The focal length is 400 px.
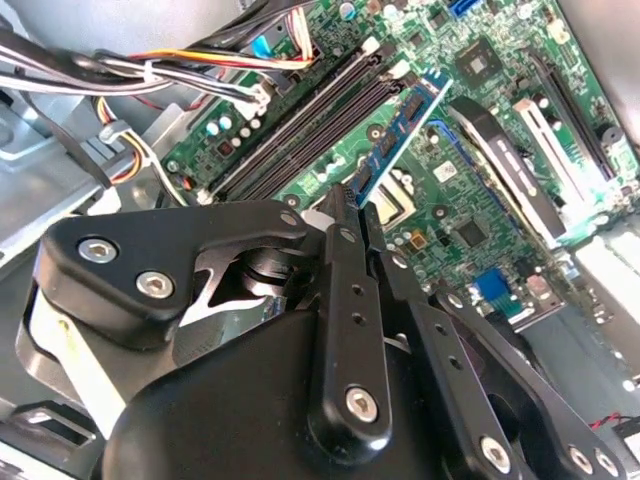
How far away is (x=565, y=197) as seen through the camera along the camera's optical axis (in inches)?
10.54

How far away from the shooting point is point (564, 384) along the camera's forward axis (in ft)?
0.762

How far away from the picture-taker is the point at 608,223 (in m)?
0.283

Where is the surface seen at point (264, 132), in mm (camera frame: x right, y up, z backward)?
(-35, 68, -258)

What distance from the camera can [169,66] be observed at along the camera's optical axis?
191mm

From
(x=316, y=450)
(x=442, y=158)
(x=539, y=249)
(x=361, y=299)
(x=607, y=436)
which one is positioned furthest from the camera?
(x=442, y=158)

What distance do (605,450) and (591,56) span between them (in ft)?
0.755

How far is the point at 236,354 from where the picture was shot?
0.238ft

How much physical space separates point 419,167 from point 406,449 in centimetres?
22.3

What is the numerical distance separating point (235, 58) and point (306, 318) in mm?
151

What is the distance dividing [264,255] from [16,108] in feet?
0.836

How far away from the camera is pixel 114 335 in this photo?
71mm

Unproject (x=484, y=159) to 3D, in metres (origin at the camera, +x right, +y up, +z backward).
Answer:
(0.079, 0.037, -0.189)

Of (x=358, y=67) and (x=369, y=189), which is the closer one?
(x=369, y=189)

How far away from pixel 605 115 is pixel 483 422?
0.824 ft

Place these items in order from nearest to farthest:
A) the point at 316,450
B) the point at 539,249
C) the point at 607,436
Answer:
the point at 316,450 → the point at 607,436 → the point at 539,249

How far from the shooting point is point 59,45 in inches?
9.92

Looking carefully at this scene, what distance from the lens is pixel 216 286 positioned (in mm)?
102

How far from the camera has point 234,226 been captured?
10.1 centimetres

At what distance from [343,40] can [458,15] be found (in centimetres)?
6.5

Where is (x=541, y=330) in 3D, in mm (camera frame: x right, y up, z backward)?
(153, -64, -269)

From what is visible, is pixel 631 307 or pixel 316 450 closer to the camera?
pixel 316 450
